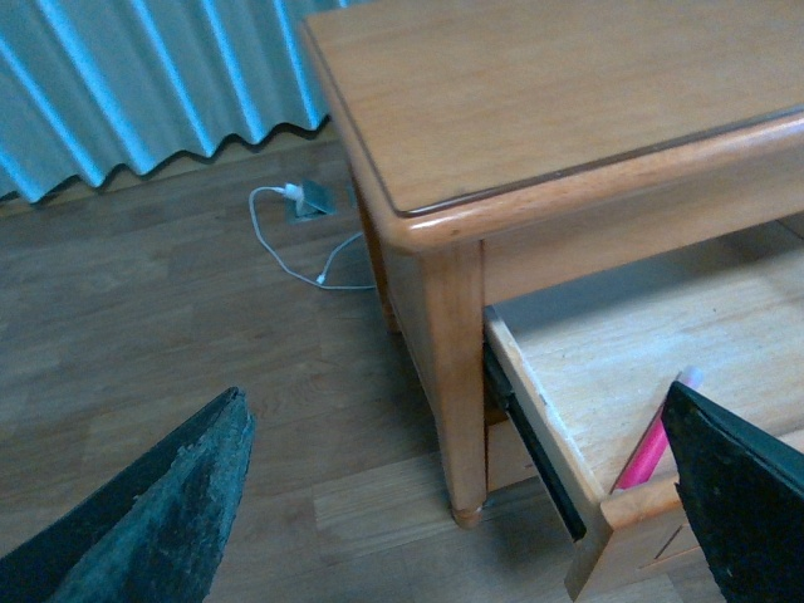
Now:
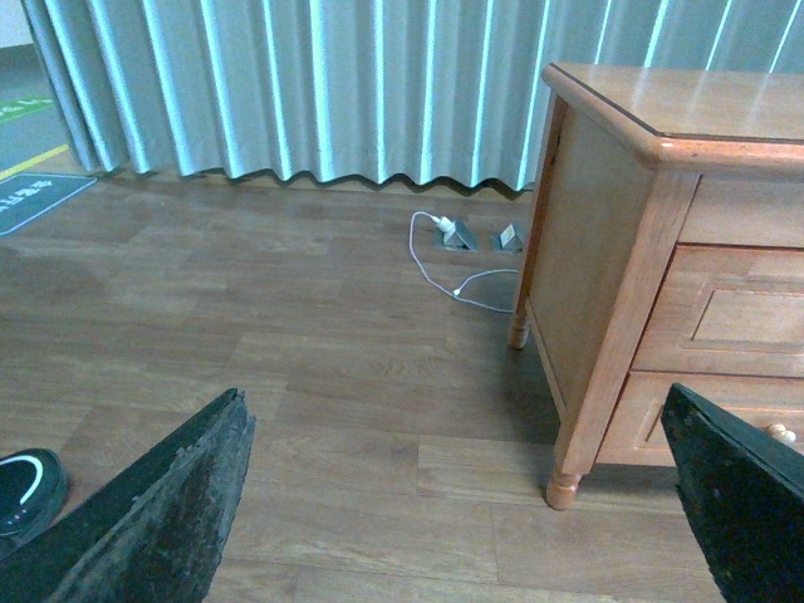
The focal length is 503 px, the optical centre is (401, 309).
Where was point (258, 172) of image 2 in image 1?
[63, 184]
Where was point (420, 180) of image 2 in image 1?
[253, 137]
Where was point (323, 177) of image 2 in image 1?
[142, 168]
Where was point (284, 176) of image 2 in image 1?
[95, 181]
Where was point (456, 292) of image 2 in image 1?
[320, 278]
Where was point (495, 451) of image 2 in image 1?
[396, 476]
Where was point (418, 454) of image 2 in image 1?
[315, 512]
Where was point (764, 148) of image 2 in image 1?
[548, 189]
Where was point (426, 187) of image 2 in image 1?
[265, 142]
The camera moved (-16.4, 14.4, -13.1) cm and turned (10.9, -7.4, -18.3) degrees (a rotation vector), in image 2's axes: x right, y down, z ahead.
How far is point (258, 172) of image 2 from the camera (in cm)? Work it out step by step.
In image 1: (63, 184)
Lens distortion: small
With the camera's turn undone = (63, 184) rotated by (-10.9, 7.4, 18.3) degrees = (196, 207)
Disparity in x = 196 - 258 = -62 px
Pixels from centre = 196 - 401 = -205 px
Depth = (focal length * move right - pixels from centre * move ahead) / disparity = (503 * (-16.4) - (-205) * (-13.1)) / (-62) = (-8249.2 - 2685.5) / (-62) = -10934.7 / (-62) = 176.4 cm
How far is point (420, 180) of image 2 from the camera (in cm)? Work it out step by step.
In image 1: (253, 137)
Lens distortion: small
With the camera's turn undone = (253, 137) rotated by (-10.9, 7.4, 18.3) degrees = (368, 215)
Disparity in x = 368 - 420 = -52 px
Pixels from centre = 368 - 401 = -33 px
Depth = (focal length * move right - pixels from centre * move ahead) / disparity = (503 * (-16.4) - (-33) * (-13.1)) / (-52) = (-8249.2 - 432.3) / (-52) = -8681.5 / (-52) = 167.0 cm
